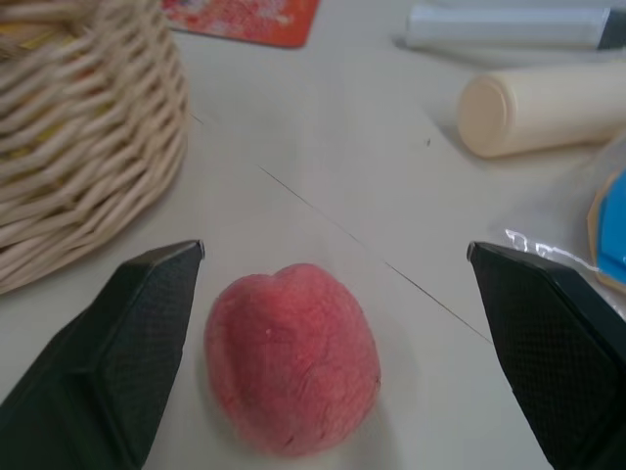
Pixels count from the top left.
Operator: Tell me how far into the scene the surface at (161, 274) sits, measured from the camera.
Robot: ~0.076 m.
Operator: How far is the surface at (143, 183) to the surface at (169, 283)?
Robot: ~0.104 m.
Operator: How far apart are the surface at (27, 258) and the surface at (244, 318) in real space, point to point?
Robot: ~0.089 m.
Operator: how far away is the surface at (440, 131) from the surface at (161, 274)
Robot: ~0.234 m.
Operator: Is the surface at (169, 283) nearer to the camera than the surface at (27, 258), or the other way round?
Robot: The surface at (169, 283).
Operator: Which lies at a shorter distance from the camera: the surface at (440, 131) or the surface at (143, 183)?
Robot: The surface at (143, 183).
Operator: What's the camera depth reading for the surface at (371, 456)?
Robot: ~0.132 m.
